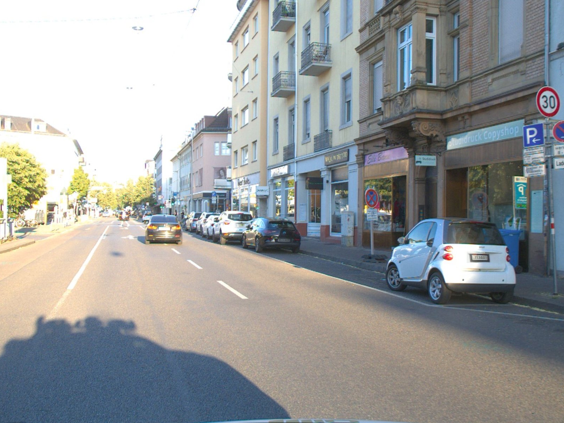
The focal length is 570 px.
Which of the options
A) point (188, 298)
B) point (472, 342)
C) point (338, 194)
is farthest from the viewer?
point (338, 194)

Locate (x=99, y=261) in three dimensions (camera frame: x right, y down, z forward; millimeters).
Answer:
(-5916, 1537, 18471)

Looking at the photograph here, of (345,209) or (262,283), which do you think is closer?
(262,283)

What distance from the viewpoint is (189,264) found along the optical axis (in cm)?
1742

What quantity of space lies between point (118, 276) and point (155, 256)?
671 cm

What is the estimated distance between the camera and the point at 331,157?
92.1 feet

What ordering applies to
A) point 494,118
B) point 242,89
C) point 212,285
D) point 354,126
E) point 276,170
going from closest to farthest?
point 212,285, point 494,118, point 354,126, point 276,170, point 242,89

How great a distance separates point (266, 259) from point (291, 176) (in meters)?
16.1

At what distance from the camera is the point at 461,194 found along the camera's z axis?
18.2 m

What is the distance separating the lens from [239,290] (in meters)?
11.5

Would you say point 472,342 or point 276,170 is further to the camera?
point 276,170

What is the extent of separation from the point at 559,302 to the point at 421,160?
28.3ft

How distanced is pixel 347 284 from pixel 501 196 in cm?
822

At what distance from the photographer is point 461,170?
1817 centimetres

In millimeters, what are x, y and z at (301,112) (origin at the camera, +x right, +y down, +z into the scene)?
(1125, -5474, 33037)

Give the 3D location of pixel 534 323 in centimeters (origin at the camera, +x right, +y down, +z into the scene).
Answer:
(389, 164, 877)

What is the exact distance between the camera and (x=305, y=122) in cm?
3257

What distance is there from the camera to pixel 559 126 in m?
11.1

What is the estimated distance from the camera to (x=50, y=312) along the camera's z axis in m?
9.24

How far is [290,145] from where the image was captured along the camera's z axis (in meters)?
35.3

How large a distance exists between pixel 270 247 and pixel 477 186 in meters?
9.09

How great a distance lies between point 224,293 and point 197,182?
67.9 meters

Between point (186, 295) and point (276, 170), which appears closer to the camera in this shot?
point (186, 295)
